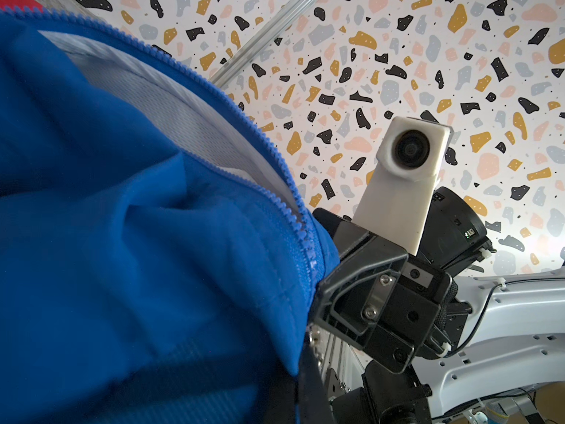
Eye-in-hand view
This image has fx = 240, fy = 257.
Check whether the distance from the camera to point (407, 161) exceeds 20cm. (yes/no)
no

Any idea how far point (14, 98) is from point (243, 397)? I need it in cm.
Best guess: 11.5cm.

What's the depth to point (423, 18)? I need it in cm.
Roughly 66.7cm.

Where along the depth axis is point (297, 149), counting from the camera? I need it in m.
About 0.740m.

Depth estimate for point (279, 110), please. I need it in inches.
Roughly 29.4in.

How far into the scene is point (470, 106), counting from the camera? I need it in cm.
Depth: 64.3cm.

